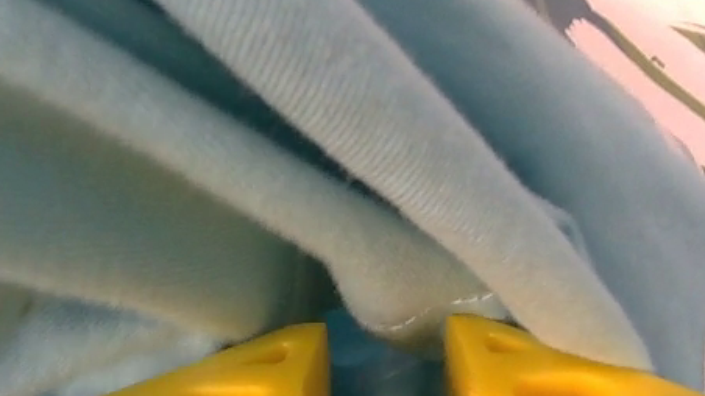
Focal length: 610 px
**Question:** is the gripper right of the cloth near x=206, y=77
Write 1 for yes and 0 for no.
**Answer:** 1

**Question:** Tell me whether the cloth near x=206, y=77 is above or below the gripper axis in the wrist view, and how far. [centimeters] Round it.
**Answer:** Nudge it 5 cm up.

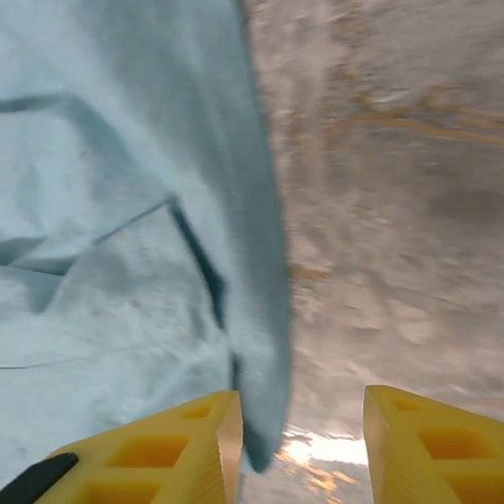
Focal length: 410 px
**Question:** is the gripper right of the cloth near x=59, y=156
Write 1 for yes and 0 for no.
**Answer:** 1

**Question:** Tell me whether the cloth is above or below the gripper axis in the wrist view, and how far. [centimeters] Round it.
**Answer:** Nudge it 4 cm up.

